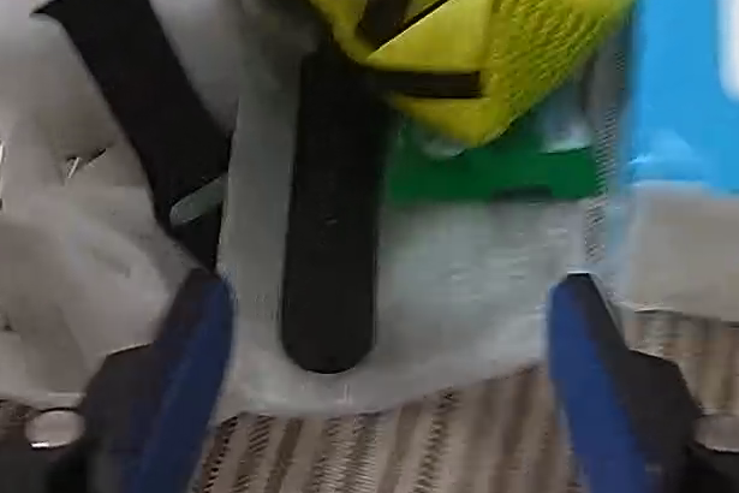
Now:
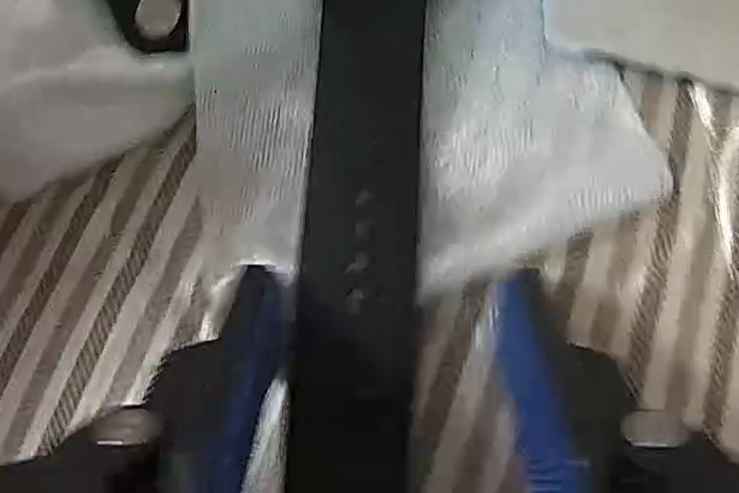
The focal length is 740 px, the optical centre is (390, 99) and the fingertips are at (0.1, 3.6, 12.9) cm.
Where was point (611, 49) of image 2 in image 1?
[677, 310]
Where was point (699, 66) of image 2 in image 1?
out of view
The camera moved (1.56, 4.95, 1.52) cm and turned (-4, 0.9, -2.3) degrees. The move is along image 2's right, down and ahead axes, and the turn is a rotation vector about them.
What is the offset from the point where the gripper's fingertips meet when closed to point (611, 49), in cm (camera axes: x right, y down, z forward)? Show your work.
Same point in image 1: (677, 310)
Lens distortion: too large to triangulate
Depth: about 14.4 cm
Right of the camera = (x - centre x) * depth / focal length = (611 - 390) * 14.4 / 740 = 4.3 cm
Down from the camera = (y - centre y) * depth / focal length = (49 - 99) * 14.4 / 740 = -1.0 cm
From the fingertips = (right, down, depth) - fingertips = (4.3, -1.0, 14.4) - (0.1, 3.6, 12.9) = (4.2, -4.6, 1.5) cm
Between the fingers? no
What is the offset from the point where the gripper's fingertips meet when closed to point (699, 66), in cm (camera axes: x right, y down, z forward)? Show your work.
Same point in image 1: out of view, so can't triangulate
Depth: about 14.0 cm
Right of the camera: about 6.2 cm
Down from the camera: about -0.7 cm
From the fingertips = (right, down, depth) - fingertips = (6.2, -0.7, 14.0) - (0.1, 3.6, 12.9) = (6.1, -4.3, 1.1) cm
Between the fingers? no
